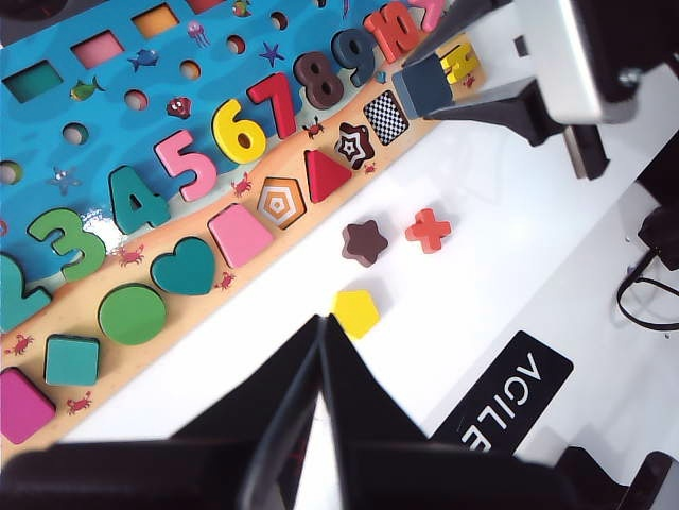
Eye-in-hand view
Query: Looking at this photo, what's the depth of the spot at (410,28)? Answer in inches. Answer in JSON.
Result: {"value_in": 14.2}
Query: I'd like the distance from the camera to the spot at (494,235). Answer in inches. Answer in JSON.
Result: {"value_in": 15.0}
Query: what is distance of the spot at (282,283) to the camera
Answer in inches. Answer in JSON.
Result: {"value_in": 11.8}
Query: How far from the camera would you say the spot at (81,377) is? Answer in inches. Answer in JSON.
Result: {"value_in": 9.4}
